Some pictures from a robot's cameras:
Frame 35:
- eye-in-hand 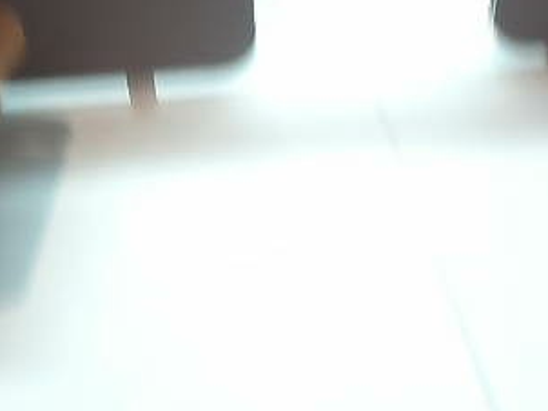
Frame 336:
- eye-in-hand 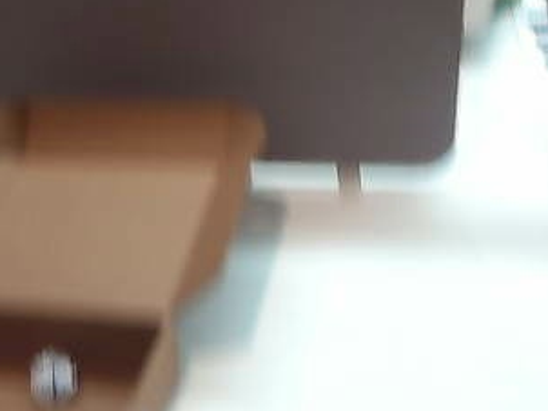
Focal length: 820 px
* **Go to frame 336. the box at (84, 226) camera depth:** 0.690 meters
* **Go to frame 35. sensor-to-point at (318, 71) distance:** 0.741 meters
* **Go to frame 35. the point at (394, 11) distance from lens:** 0.833 meters
